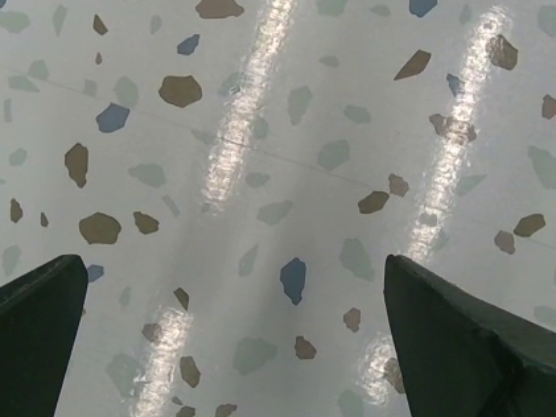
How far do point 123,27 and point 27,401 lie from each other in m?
0.168

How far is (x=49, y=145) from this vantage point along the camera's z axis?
0.226 metres

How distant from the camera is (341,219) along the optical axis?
22.4 cm

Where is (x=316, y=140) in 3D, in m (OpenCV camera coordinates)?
(0.017, -0.030, 0.224)

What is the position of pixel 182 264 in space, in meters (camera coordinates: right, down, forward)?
(-0.042, 0.024, 0.226)

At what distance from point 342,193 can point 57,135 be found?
0.130 m

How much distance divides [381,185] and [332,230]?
29 mm

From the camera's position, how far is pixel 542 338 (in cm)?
8.9

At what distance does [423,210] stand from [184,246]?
105mm

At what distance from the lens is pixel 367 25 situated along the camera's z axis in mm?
221

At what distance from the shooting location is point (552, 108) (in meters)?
0.221

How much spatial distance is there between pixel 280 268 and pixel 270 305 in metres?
0.017

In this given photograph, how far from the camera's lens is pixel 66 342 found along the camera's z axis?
0.133 m

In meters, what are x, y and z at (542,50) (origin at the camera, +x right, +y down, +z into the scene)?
(0.114, -0.068, 0.220)

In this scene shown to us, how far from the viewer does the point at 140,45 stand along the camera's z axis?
0.224 metres

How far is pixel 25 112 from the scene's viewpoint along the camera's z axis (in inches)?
8.89

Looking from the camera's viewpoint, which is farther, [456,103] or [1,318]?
[456,103]

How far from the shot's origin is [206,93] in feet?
0.734

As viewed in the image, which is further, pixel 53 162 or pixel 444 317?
pixel 53 162

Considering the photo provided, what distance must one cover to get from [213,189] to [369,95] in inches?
3.11

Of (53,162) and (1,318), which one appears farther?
(53,162)
